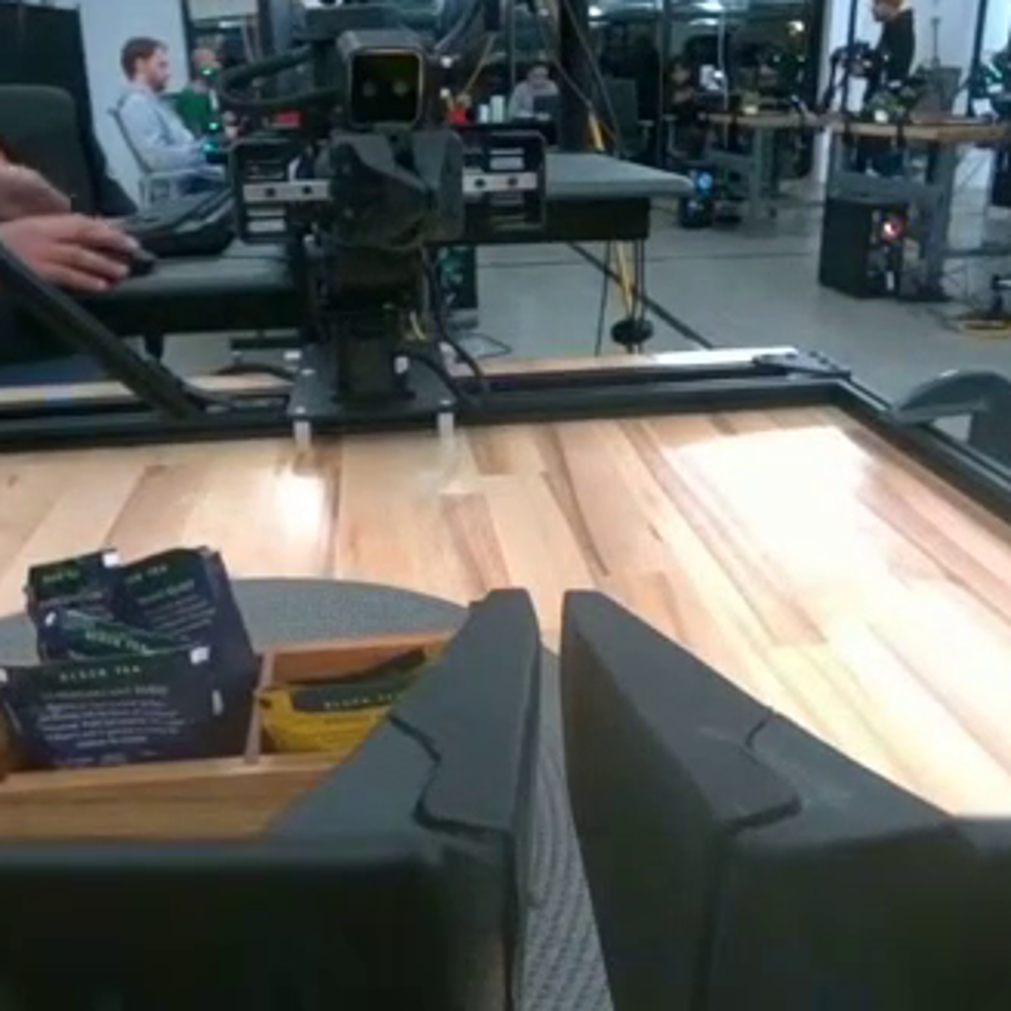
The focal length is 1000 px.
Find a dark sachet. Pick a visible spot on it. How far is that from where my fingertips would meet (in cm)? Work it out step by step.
Where the fingertips would meet: at (553, 633), depth ≈ 10.9 cm
Dark sachet: at (127, 707), depth ≈ 31.5 cm
Forward = object depth - fingertip depth = 31.5 - 10.9 = 20.6 cm
Right of the fingertips ≈ -11.4 cm
Down from the fingertips ≈ 5.9 cm
Total distance = √(forward² + right² + down²) = √(20.6² + (-11.4)² + 5.9²) = 24.3 cm
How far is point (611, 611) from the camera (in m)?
0.098
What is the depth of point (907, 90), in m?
4.937
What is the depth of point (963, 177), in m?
5.167
